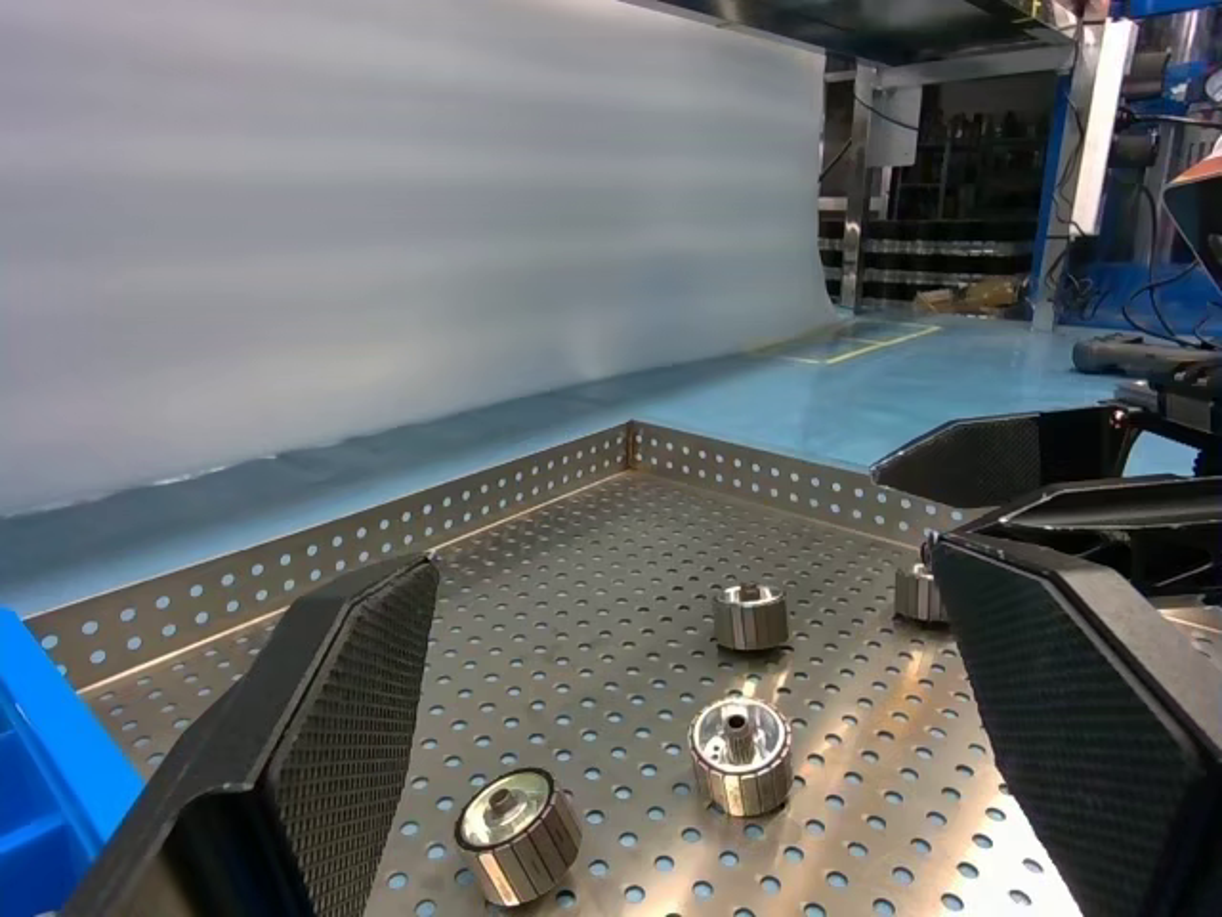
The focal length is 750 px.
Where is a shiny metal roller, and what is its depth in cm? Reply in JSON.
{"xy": [749, 612], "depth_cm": 34.5}
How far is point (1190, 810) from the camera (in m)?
0.060
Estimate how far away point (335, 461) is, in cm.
57.8
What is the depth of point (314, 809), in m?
0.066
